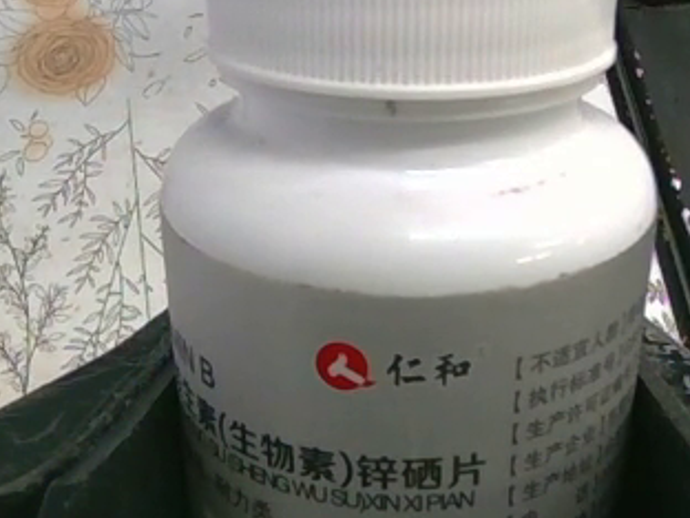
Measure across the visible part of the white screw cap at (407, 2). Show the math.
Physical size ≈ 3.7 cm
Edges: (206, 2), (615, 2)
Size in pixels = 615 - 206 = 409 px
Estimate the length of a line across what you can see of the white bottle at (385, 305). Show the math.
Physical size ≈ 4.5 cm
Edges: (171, 305), (642, 305)
Size in pixels = 642 - 171 = 471 px
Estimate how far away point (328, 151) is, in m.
0.082
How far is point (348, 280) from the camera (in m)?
0.078
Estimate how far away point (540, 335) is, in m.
0.083
